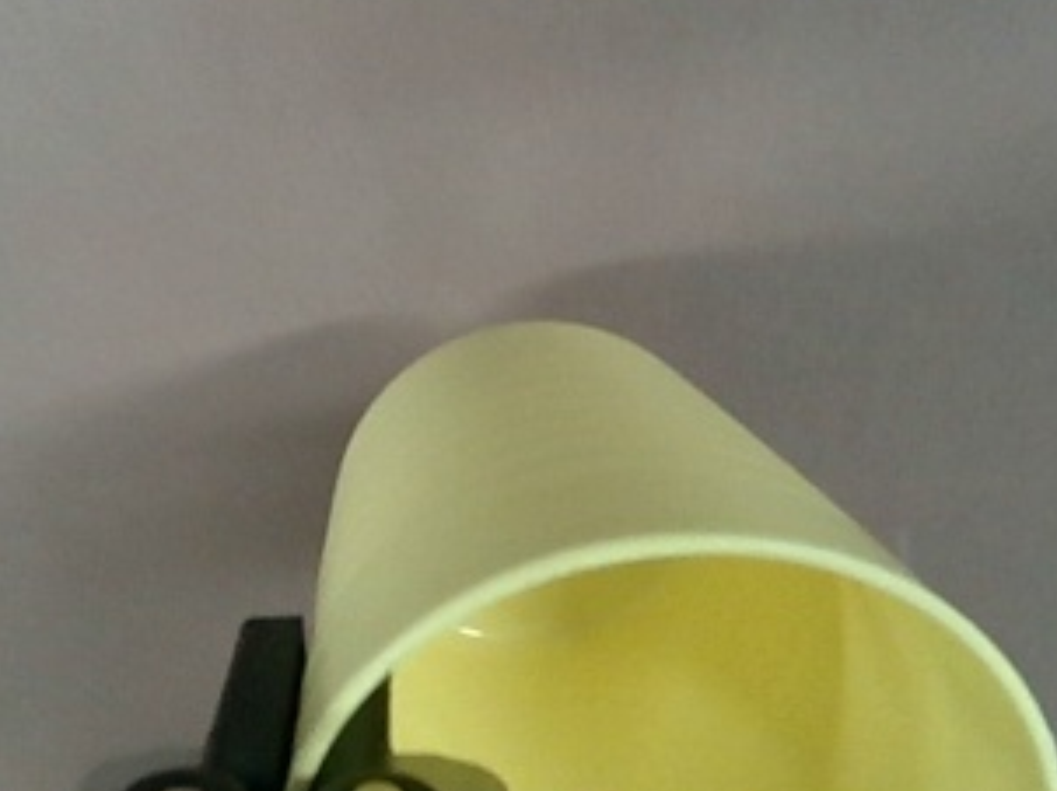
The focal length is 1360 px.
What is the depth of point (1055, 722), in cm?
24.8
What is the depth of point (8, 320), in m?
0.224
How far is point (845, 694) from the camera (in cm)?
17.6
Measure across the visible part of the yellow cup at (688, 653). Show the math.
Real size ~ 7.4 cm
Endpoints: (317, 608), (1029, 695)
Size in pixels = sqrt((1029 - 317)**2 + (695 - 608)**2) = 717 px
